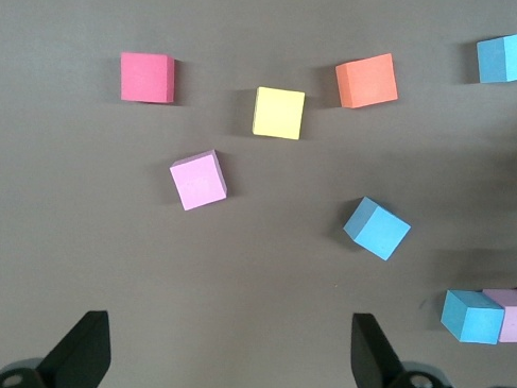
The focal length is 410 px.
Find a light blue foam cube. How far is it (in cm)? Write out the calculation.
Location: (470, 315)
Opposite edges: (470, 341), (475, 291)
Size in pixels = √((475 - 470)² + (341 - 291)²) = 50 px
Actual size ≈ 7.9 cm
Depth = focal length · actual size / size in pixels = 410 · 7.9 / 50 = 64.8 cm
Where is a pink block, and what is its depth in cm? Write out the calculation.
Location: (148, 74)
Opposite edges: (121, 77), (173, 77)
Size in pixels = 173 - 121 = 52 px
Actual size ≈ 6.5 cm
Depth = focal length · actual size / size in pixels = 410 · 6.5 / 52 = 51.2 cm
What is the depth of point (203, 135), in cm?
60.4
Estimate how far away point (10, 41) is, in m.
0.563
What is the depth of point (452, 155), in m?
0.632
